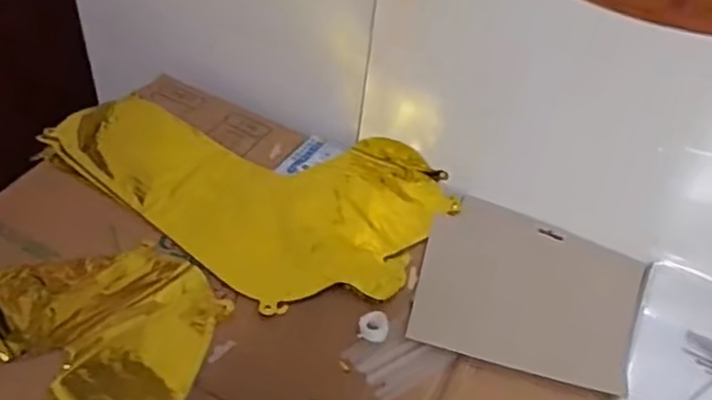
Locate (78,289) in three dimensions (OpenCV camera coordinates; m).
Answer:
(-0.249, 0.080, 0.600)

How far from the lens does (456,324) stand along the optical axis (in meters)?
0.610

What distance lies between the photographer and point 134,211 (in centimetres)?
67.3

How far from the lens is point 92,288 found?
601 mm

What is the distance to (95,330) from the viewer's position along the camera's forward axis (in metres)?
0.571

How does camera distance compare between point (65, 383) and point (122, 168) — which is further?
point (122, 168)

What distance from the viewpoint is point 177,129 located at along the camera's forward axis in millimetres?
790

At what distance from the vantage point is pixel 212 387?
0.545 metres

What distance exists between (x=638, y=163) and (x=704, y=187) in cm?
6.4

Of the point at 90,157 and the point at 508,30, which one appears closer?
the point at 508,30

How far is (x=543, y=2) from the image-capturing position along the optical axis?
62.1 cm

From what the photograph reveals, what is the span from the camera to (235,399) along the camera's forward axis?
540 millimetres

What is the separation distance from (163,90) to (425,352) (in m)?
0.484

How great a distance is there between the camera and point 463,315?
2.028 feet

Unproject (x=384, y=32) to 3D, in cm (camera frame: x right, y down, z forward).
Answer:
(2.9, -16.7, 66.7)

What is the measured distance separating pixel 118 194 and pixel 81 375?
207mm

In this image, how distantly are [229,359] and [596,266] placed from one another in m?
0.377

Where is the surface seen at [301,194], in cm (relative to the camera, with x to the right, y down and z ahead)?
(-5.9, -0.6, 72.0)

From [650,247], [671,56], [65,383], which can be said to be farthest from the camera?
[650,247]

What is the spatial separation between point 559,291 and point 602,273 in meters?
0.056

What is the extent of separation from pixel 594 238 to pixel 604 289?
0.069 metres

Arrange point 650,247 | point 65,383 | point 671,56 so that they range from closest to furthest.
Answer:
1. point 65,383
2. point 671,56
3. point 650,247

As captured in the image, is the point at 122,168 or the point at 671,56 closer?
the point at 671,56
